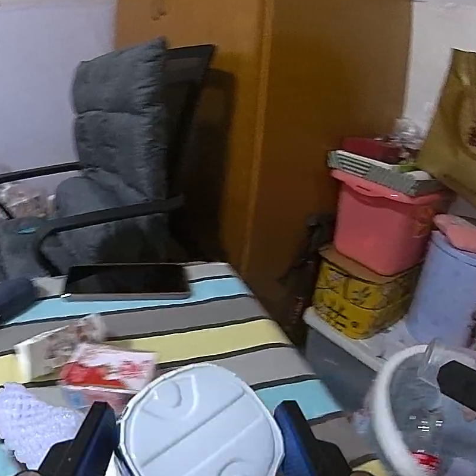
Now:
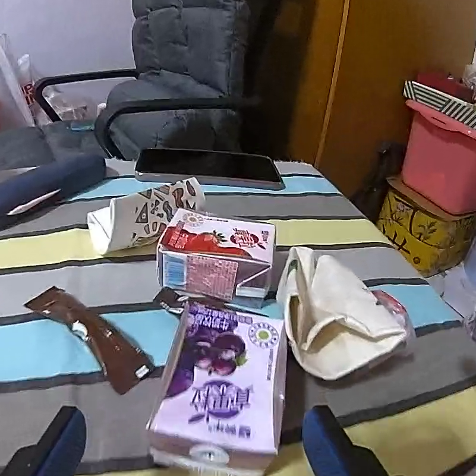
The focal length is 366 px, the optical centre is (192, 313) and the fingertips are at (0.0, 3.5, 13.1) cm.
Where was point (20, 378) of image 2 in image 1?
out of view
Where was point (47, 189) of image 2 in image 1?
out of view
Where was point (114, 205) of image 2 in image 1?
[28, 349]
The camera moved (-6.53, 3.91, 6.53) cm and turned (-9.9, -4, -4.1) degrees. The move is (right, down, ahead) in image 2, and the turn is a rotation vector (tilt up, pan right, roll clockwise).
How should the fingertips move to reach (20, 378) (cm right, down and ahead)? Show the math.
Same point in image 1: out of view, so can't triangulate
Estimated depth ≈ 18.1 cm
Right of the camera ≈ -9.3 cm
Down from the camera ≈ 3.5 cm
Offset = (right, down, depth) - fingertips = (-9.3, 3.5, 18.1) - (0.0, 3.5, 13.1) = (-9.3, 0.0, 5.0) cm
If I closed now, would that point be between the fingertips? no
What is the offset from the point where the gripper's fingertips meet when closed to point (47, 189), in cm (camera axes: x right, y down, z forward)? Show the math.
Same point in image 1: out of view, so can't triangulate
Estimated depth ≈ 30.7 cm
Right of the camera ≈ -13.5 cm
Down from the camera ≈ -11.6 cm
Offset = (right, down, depth) - fingertips = (-13.5, -11.6, 30.7) - (0.0, 3.5, 13.1) = (-13.5, -15.1, 17.6) cm
If I closed now, would that point be between the fingertips? no
